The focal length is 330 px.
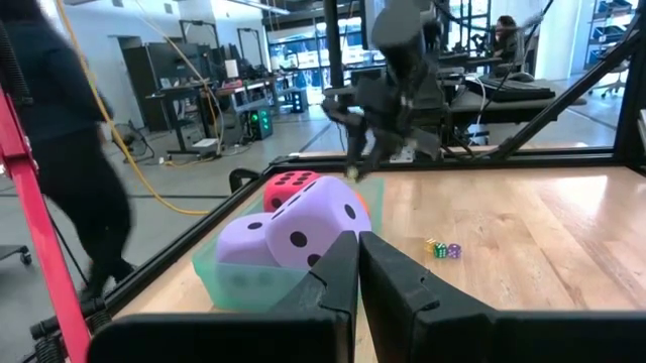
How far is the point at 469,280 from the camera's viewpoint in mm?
371

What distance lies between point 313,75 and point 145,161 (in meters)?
2.678

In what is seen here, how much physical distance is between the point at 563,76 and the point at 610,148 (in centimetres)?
491.7

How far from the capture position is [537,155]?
673mm

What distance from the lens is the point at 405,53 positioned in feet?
1.307

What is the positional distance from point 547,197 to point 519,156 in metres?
0.168

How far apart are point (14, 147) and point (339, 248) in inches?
8.92

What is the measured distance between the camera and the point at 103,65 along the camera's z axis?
4.885 meters

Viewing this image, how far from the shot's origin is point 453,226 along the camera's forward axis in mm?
485

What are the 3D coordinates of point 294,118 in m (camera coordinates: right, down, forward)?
(-0.511, -1.081, 5.325)

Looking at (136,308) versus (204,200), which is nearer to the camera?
(136,308)

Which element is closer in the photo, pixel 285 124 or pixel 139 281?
pixel 139 281

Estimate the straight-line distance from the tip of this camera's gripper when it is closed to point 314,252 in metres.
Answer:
0.201

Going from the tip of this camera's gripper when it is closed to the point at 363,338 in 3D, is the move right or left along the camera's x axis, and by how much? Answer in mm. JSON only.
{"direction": "right", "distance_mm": 27}

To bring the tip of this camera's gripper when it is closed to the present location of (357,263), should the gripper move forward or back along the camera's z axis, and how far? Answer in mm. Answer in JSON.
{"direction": "back", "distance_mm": 26}

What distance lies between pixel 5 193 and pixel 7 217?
92.5 centimetres

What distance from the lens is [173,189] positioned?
3.226 m

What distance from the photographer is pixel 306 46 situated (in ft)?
15.904

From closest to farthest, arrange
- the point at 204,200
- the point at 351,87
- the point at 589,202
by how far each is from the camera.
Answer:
the point at 589,202 → the point at 351,87 → the point at 204,200

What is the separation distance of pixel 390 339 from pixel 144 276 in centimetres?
44.8

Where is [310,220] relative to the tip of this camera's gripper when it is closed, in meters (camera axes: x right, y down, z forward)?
(-0.024, 0.013, 0.189)

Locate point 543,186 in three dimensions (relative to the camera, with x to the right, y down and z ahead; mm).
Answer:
(386, 2, 574)

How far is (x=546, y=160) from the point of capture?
0.652m

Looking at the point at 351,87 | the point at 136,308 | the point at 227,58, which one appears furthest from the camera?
the point at 227,58

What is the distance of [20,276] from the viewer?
199.9 cm

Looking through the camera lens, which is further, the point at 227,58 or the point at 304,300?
the point at 227,58

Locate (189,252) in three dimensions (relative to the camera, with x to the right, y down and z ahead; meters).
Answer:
(-0.209, 0.104, 0.498)
